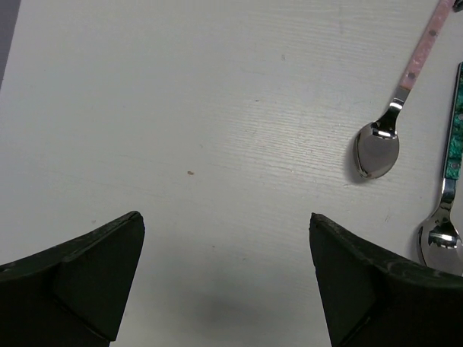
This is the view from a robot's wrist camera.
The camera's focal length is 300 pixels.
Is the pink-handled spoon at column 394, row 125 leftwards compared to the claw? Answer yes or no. No
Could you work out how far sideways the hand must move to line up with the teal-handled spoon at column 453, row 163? Right: 20.3 cm
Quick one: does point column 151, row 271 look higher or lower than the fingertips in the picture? Lower
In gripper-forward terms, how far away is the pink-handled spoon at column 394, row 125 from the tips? 13.9 cm
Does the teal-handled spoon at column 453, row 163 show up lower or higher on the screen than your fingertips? Higher
